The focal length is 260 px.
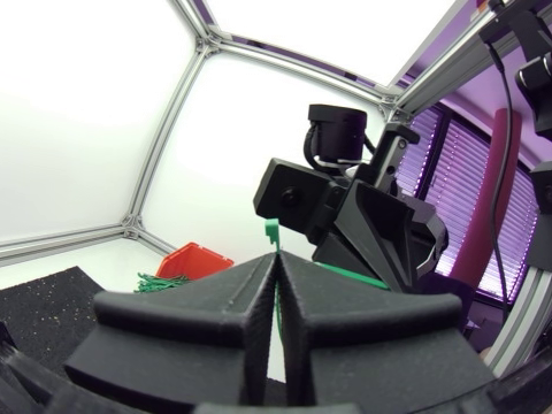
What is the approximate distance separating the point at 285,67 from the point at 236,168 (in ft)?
1.245

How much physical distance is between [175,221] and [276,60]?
2.142ft

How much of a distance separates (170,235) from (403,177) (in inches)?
89.44

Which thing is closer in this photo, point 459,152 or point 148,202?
point 148,202

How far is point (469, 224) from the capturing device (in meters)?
1.992

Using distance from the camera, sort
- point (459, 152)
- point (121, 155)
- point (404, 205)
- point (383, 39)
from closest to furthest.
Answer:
1. point (404, 205)
2. point (383, 39)
3. point (121, 155)
4. point (459, 152)

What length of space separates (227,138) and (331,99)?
37.0 cm

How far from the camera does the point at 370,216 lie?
0.156 metres

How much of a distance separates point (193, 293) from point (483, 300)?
11.837 ft

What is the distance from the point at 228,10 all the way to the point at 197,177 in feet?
1.782

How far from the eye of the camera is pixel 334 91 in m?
0.789

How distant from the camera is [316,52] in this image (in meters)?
0.672

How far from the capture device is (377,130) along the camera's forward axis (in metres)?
0.785

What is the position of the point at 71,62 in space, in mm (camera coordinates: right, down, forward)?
(-440, -297, 365)

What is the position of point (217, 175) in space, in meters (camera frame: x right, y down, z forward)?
(-0.191, -0.103, 0.841)

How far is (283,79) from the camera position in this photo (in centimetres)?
80.0

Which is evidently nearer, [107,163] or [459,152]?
[107,163]

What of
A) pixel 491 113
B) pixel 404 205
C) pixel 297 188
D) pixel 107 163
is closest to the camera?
pixel 404 205

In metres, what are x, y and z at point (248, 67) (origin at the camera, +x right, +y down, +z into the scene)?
(-0.094, -0.480, 0.806)

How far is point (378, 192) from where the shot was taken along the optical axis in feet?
0.509

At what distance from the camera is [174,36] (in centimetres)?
64.6

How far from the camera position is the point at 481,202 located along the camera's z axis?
6.296 feet

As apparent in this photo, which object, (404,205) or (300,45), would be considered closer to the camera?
(404,205)
